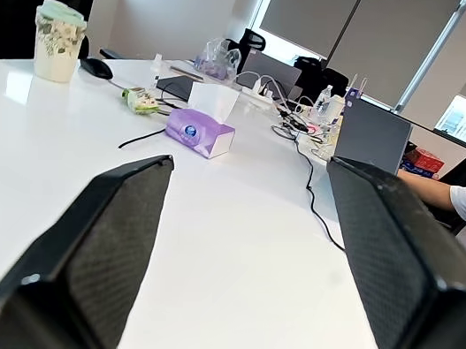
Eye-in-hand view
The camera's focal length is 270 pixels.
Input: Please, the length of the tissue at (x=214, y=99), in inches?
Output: 3.9 inches
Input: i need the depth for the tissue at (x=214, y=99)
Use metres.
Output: 0.585 metres
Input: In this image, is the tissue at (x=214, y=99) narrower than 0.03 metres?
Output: No
